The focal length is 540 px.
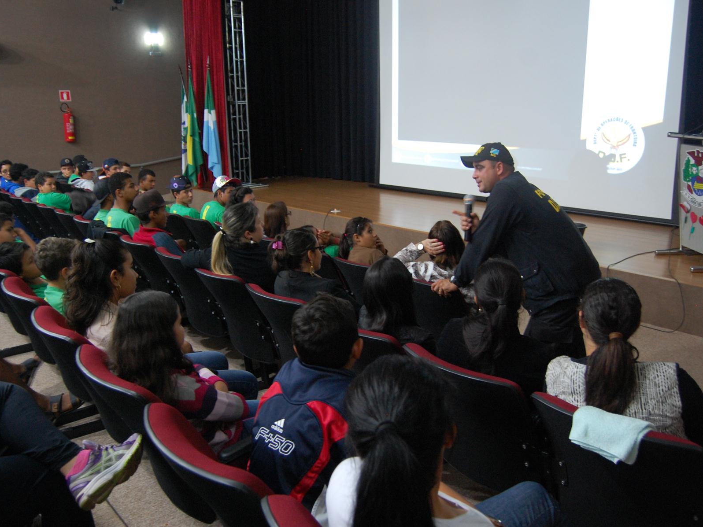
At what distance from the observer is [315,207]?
717 cm

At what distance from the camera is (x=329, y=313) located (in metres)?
1.53

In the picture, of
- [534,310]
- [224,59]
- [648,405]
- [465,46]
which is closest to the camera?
[648,405]

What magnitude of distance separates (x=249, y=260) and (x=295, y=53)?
8.35 m

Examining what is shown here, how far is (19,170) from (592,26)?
23.5 ft

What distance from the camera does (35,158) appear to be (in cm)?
924

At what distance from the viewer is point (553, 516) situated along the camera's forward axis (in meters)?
1.32

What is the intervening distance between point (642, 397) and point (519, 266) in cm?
118

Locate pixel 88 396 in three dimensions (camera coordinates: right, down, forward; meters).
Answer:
(-1.10, 0.56, 2.24)

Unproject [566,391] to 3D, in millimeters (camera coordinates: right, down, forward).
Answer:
(629, 375, 1588)

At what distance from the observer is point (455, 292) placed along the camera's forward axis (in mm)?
2699

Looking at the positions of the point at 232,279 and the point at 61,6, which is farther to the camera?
the point at 61,6

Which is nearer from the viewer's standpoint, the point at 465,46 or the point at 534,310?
the point at 534,310

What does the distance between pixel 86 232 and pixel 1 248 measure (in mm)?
1444

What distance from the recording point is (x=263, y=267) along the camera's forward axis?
3130mm

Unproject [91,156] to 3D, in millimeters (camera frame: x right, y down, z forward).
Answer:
(-4703, -1946, 9708)

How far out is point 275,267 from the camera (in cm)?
280

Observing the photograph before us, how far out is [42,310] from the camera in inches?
80.7

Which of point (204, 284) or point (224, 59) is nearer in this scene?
point (204, 284)

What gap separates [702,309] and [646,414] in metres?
2.63

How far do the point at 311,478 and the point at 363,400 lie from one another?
0.49 meters

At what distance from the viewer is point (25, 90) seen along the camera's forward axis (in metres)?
9.02

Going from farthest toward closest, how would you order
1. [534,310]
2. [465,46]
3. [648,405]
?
[465,46] → [534,310] → [648,405]
